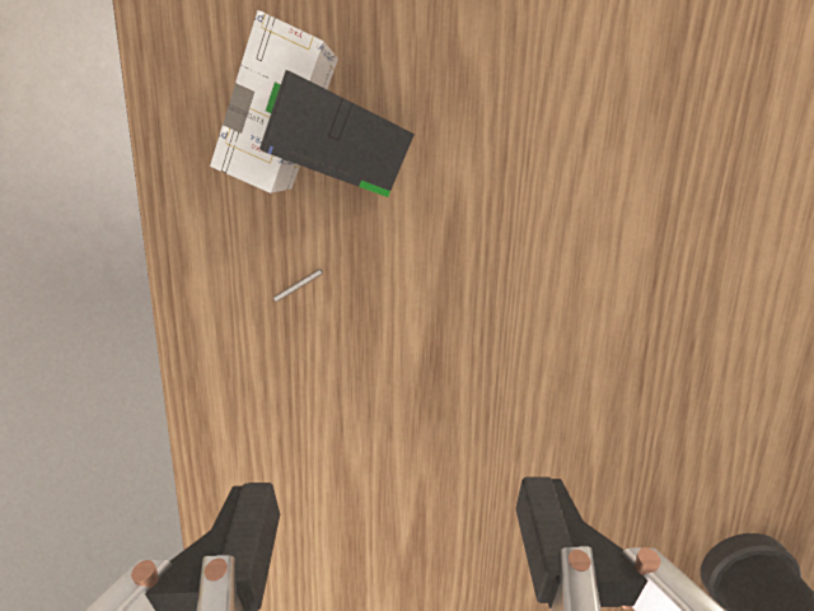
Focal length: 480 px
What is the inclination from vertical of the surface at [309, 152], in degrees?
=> about 51°
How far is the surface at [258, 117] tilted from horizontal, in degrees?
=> about 0°
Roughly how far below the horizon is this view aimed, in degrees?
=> about 73°
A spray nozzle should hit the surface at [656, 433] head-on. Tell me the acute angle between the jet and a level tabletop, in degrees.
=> about 90°
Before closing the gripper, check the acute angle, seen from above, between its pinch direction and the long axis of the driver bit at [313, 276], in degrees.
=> about 31°
